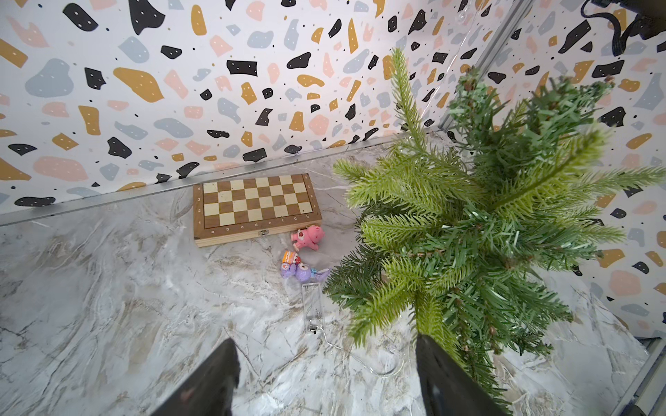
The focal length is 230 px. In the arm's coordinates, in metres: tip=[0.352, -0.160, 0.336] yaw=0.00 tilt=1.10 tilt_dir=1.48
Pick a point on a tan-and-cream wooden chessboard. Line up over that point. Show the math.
Tan-and-cream wooden chessboard: pixel (256, 205)
Where the gripper would land: (289, 383)
Offset right in the picture ~ -0.095 m
Offset up in the picture ~ 0.274 m
Picture right, in the arm's axes = (cos(yaw), sin(yaw)) = (cos(0.00), sin(0.00)) = (1.000, 0.000)
Picture up, in the arm's axes = (-sin(yaw), cos(yaw)) = (0.000, 1.000)
Move = offset right * picture right + offset up * picture up = -0.095 * (1.000, 0.000) + 0.274 * (0.000, 1.000) = (-0.095, 0.274) m
Target = tip + move = (0.352, -0.160) + (-0.095, 0.274) = (0.257, 0.114) m
Length of the move = sqrt((-0.095)**2 + 0.274**2) = 0.290 m
Lined up before the move (within 0.02 m)? 0.290 >= 0.02, so no
